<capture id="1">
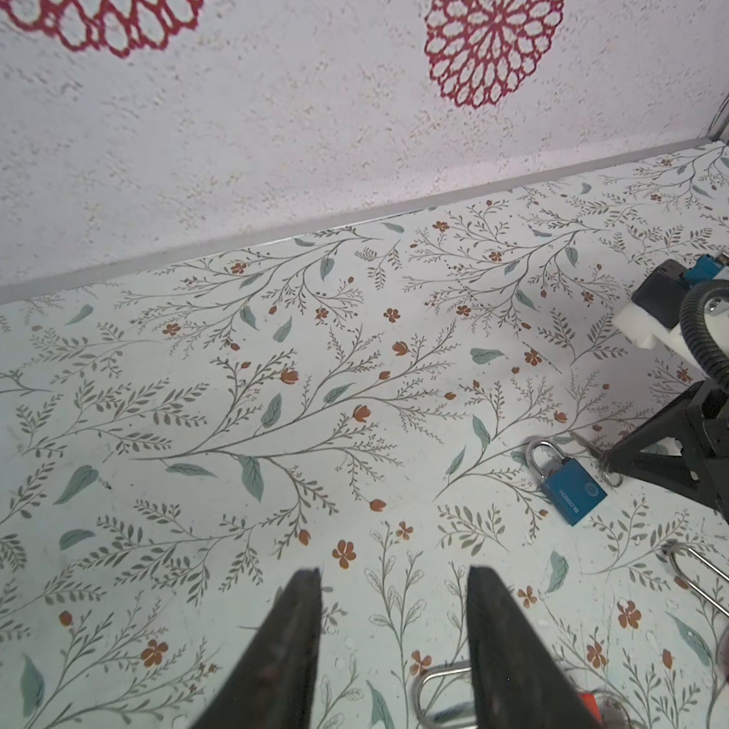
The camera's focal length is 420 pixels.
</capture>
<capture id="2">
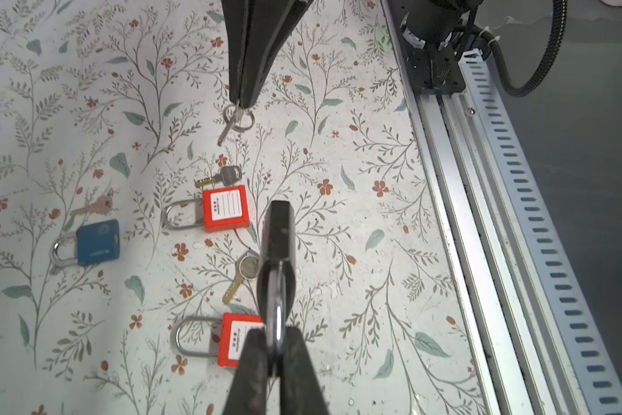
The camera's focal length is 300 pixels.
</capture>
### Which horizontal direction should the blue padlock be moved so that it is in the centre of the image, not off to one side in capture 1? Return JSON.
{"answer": "left"}

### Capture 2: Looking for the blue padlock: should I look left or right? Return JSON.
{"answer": "left"}

